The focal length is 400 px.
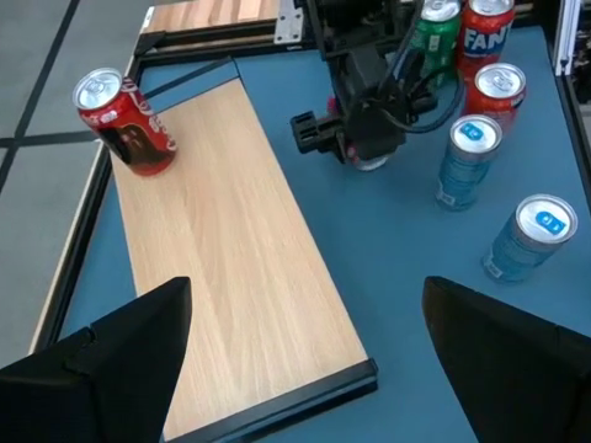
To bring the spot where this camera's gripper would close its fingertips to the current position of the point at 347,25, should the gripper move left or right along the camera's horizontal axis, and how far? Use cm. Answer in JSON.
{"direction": "right", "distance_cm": 5.0}

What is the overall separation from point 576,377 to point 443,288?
38 mm

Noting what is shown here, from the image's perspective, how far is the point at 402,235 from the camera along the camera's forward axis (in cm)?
57.1

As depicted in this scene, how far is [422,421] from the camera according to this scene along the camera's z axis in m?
0.473

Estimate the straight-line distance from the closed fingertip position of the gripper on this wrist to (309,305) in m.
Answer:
0.283

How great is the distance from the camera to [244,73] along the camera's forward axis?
2.476 ft

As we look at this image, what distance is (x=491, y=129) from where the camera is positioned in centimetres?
45.3

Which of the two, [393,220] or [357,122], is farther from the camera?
[393,220]

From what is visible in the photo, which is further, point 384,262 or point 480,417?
point 384,262

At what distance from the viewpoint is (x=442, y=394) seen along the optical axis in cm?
48.4

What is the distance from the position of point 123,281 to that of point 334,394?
14.98 inches

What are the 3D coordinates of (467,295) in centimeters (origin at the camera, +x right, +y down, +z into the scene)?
(3.9, 1.7, 9.3)

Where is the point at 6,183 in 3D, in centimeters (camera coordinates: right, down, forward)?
(-137.3, -17.8, 179.6)

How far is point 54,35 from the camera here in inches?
91.05

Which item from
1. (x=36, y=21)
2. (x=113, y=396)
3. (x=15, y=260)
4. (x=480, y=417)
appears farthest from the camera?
(x=36, y=21)

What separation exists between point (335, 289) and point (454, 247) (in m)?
0.239

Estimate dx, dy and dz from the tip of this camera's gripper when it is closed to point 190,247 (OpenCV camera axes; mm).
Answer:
(-120, 9, 324)

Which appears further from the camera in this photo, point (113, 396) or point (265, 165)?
point (265, 165)

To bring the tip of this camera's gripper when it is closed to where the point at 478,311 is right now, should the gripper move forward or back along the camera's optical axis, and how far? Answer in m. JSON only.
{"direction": "back", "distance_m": 0.025}

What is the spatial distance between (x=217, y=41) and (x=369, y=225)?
497mm

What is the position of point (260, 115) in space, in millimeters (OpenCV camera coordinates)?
(-63, -187, 702)

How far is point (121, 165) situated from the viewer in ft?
1.630

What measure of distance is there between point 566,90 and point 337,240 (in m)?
0.414

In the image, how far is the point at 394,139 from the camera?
1.448 feet

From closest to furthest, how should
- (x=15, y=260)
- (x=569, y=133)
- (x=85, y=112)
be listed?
(x=85, y=112) < (x=569, y=133) < (x=15, y=260)

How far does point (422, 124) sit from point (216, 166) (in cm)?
35.1

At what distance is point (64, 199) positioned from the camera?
66.97 inches
